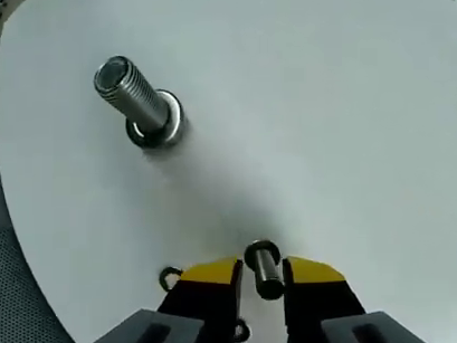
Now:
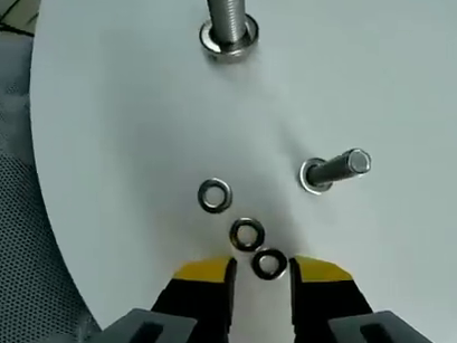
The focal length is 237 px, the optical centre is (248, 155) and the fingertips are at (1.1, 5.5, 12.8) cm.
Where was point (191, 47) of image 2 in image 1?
[123, 138]
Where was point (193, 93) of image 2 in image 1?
[135, 183]
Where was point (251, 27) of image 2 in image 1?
[175, 106]
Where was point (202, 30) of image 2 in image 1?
[129, 123]
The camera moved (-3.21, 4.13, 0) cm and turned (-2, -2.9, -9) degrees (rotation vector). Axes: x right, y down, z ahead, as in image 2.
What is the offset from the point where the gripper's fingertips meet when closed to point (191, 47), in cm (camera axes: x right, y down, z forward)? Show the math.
In image 1: (123, 138)
Lens distortion: too large to triangulate
Depth ≈ 15.0 cm
Right of the camera ≈ -4.0 cm
Down from the camera ≈ -7.6 cm
Offset = (right, down, depth) - fingertips = (-4.0, -7.6, 15.0) - (1.1, 5.5, 12.8) = (-5.1, -13.1, 2.2) cm
Between the fingers? no
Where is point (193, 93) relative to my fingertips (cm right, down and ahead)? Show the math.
In image 1: (135, 183)
Lens distortion: large, but it has little effect on this depth
Without the rotation = (135, 183) rotated by (2, 2.9, 9) degrees = (147, 158)
Disparity in y = 158 - 93 = 65 px
Pixels from centre = 158 - 155 = 3 px
Depth = (focal length × move down - pixels from centre × move ahead) / disparity = (237 × 4.13 - 3 × 0) / 65 = (978.81 - 0) / 65 = 978.81 / 65 = 15.1 cm
Right of the camera ≈ -3.7 cm
Down from the camera ≈ -4.1 cm
Offset = (right, down, depth) - fingertips = (-3.7, -4.1, 15.1) - (1.1, 5.5, 12.8) = (-4.8, -9.6, 2.3) cm
Between the fingers? no
